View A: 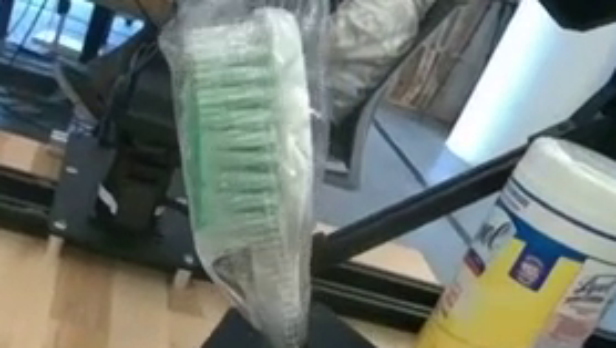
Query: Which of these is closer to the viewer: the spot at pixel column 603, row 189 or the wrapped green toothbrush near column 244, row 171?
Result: the wrapped green toothbrush near column 244, row 171
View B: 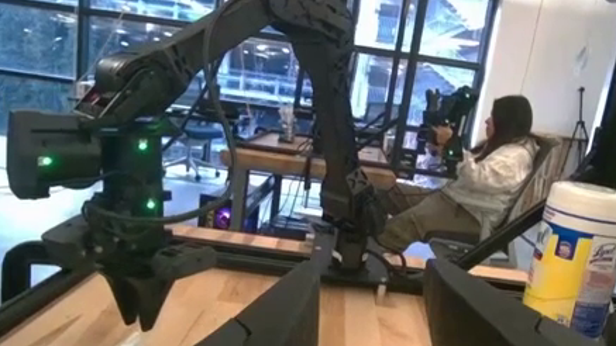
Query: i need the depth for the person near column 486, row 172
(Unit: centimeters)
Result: 217.5 cm
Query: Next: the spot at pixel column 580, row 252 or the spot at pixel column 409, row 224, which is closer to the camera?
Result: the spot at pixel column 580, row 252
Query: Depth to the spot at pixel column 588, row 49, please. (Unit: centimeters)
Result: 423.1 cm
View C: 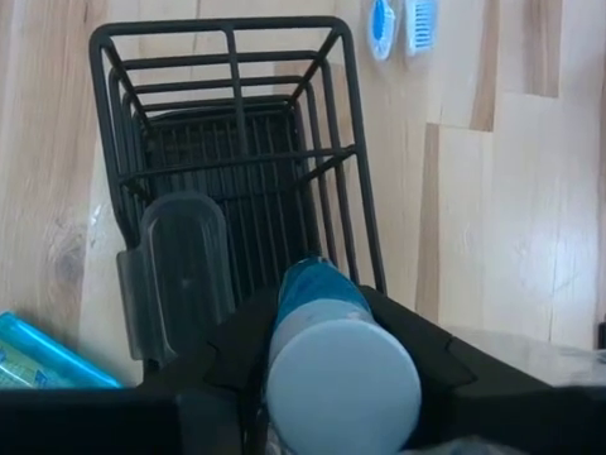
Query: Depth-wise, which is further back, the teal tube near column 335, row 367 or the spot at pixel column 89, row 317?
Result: the spot at pixel column 89, row 317
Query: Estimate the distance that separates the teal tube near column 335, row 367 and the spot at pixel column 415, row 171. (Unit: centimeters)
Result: 19.3 cm
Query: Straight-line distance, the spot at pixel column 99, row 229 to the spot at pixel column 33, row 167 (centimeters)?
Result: 4.3 cm
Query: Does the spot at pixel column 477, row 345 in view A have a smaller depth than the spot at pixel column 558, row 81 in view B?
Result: yes
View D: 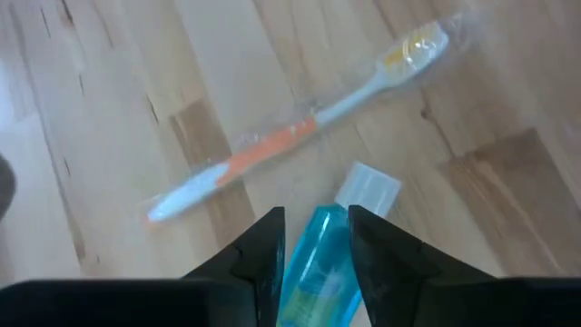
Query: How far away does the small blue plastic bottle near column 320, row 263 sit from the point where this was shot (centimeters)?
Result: 13.0 cm
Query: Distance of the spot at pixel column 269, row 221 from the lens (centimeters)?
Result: 9.0 cm
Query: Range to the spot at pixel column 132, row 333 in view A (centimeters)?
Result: 49.8 cm
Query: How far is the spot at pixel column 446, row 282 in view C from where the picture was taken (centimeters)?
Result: 23.9 cm
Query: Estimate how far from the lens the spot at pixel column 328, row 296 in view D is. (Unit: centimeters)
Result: 13.0 cm
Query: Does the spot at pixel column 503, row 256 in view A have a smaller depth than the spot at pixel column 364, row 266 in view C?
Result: no
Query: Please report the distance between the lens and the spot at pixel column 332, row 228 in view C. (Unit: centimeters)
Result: 22.6 cm
